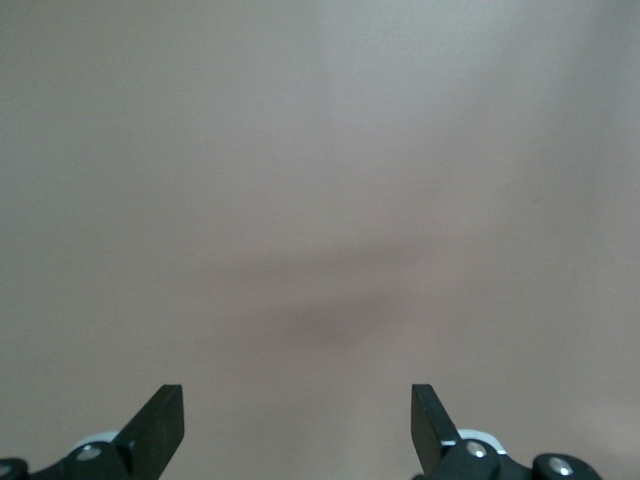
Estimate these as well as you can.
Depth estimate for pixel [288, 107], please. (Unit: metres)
0.491 m
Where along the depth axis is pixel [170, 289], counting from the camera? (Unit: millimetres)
545 mm
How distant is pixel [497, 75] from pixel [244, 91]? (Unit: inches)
12.5 in
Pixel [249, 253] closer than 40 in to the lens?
Yes
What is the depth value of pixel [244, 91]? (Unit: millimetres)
486 mm
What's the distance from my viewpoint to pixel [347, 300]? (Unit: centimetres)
55.1 cm
